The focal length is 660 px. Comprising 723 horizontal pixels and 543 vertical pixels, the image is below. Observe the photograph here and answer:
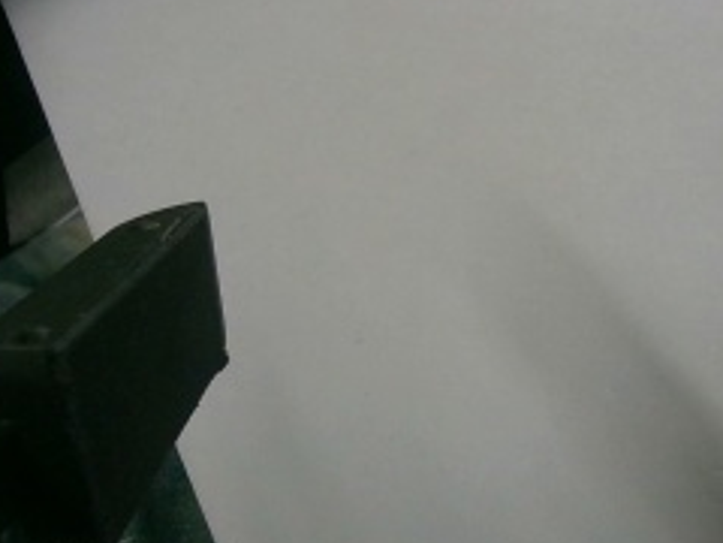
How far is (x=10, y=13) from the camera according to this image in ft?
1.21

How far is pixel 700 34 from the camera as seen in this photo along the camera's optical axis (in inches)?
6.87

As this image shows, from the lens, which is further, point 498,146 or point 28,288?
point 28,288

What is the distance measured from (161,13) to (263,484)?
22.7 centimetres

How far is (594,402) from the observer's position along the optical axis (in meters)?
0.14

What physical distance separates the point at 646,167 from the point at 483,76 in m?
0.06

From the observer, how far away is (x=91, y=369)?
70mm

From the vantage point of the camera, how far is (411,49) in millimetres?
224

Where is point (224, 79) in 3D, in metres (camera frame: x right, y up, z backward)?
(-0.052, 0.075, -0.261)

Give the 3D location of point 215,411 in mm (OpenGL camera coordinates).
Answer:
(-39, -39, -189)

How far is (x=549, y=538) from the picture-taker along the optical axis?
13.5 centimetres

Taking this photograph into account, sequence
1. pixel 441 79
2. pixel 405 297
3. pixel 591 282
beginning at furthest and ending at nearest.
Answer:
pixel 441 79 > pixel 405 297 > pixel 591 282

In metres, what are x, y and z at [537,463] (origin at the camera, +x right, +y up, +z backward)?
(0.039, -0.042, -0.143)

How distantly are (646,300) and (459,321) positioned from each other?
0.153 feet

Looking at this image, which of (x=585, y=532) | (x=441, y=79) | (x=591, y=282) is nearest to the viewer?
(x=585, y=532)

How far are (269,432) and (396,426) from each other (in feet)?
0.12

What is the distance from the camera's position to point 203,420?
7.46 inches

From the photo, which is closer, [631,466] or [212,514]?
[631,466]

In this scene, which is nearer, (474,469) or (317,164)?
(474,469)

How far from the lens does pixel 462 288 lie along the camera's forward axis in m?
0.17

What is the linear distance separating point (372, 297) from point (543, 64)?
3.52 inches

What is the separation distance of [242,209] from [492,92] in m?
0.09

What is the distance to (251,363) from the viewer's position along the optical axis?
192 millimetres
